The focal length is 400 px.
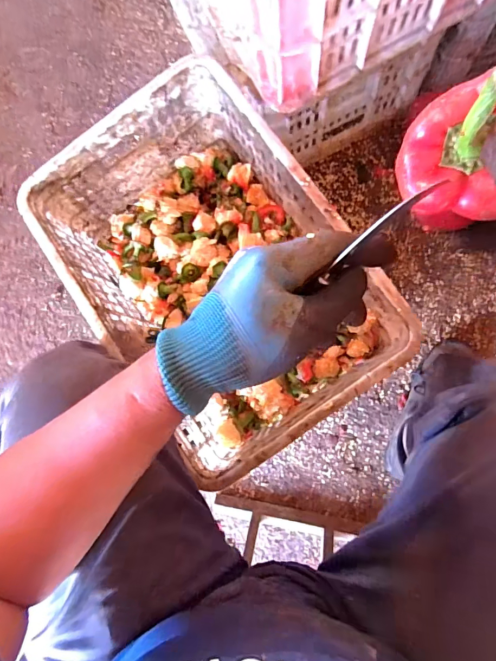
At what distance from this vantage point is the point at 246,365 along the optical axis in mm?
250

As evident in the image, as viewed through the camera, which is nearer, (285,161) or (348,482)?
(285,161)

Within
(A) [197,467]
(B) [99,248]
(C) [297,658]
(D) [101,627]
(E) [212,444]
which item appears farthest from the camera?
(B) [99,248]

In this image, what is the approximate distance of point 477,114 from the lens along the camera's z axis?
0.668 ft

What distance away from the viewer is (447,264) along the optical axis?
758mm

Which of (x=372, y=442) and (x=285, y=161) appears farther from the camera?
(x=372, y=442)

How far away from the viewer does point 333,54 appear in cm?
47.7

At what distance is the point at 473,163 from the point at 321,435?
1.979 feet

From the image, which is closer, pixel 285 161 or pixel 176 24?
pixel 285 161

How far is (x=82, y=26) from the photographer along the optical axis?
0.89 m

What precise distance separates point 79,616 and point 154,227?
22.36 inches

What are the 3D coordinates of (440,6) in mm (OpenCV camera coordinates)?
(228, -385, 477)

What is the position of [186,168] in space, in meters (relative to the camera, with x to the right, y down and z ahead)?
(-0.108, -0.286, 0.698)

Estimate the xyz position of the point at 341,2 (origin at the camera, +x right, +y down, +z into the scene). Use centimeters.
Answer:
(9.6, -33.6, 41.0)

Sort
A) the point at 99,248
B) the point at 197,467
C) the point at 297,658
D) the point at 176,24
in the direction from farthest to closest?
the point at 176,24
the point at 99,248
the point at 197,467
the point at 297,658

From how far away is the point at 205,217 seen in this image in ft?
2.21

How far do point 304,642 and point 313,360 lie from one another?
429 mm

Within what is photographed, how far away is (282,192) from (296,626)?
54.3 centimetres

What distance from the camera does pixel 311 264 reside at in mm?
250

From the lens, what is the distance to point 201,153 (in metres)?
0.72

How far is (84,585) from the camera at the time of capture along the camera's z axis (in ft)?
1.00

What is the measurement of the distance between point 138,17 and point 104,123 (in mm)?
525

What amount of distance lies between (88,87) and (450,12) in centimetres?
74.2
